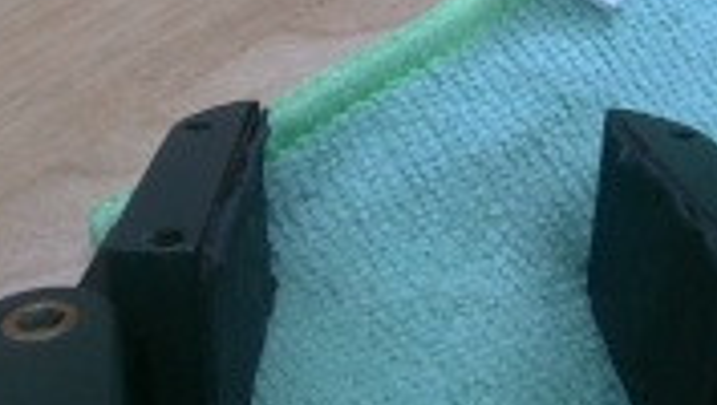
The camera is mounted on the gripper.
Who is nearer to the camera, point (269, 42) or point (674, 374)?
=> point (674, 374)
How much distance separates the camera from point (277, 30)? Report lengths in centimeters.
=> about 12.3 cm
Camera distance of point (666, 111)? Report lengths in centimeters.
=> about 11.3 cm
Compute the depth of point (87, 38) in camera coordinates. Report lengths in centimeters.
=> about 11.9 cm
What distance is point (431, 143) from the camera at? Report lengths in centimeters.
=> about 10.6 cm
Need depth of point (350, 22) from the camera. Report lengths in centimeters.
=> about 12.5 cm
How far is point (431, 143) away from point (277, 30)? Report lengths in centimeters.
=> about 3.1 cm
